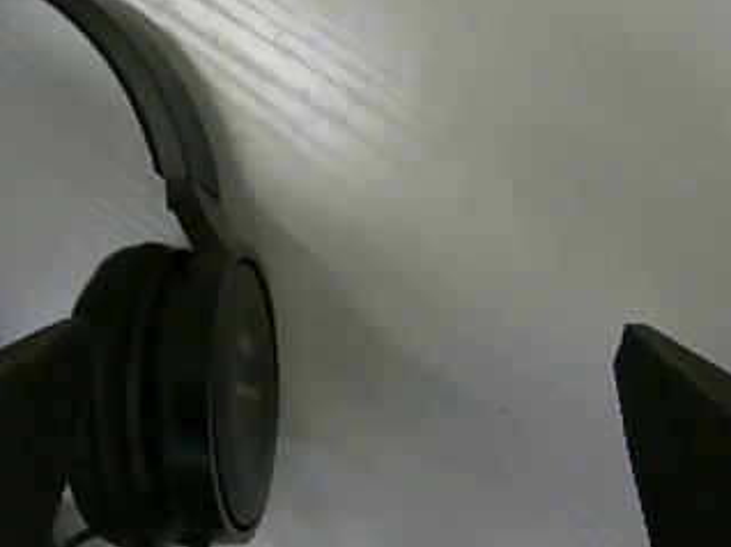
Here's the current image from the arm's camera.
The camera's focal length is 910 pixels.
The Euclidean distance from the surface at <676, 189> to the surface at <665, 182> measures 3 millimetres.
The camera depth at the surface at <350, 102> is 226 millimetres.
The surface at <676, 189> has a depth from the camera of 223 millimetres.
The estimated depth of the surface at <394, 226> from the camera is 231 millimetres.
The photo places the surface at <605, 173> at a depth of 224 millimetres.
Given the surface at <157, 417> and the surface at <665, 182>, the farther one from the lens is the surface at <665, 182>.
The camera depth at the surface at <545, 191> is 226 millimetres.
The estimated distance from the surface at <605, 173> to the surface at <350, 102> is 66 millimetres.
